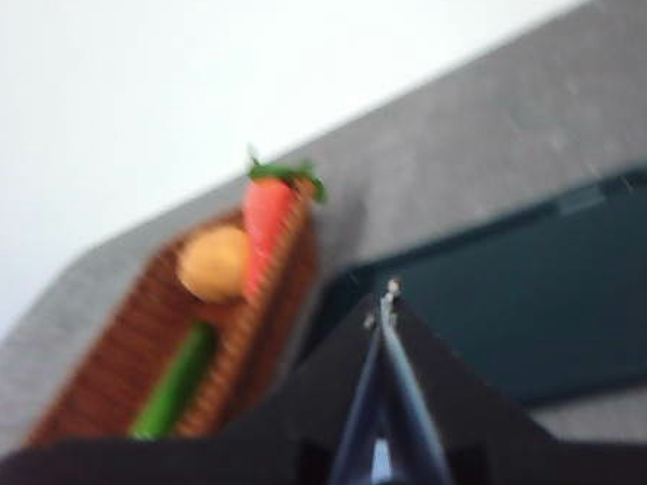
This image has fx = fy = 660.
Work out how far the gripper fingertips are from the tray located at (560, 292). I need it in centimetres.
Answer:
27.5 centimeters.
Does pointing the jaws straight at the pepper located at (174, 385) require an upward or a downward shift in the gripper camera image?
Answer:
Go down.
Lateral shift needed to align the end effector with the pepper located at (174, 385)? I need it in centimetres.
Answer:
Something like 14.9 centimeters left.
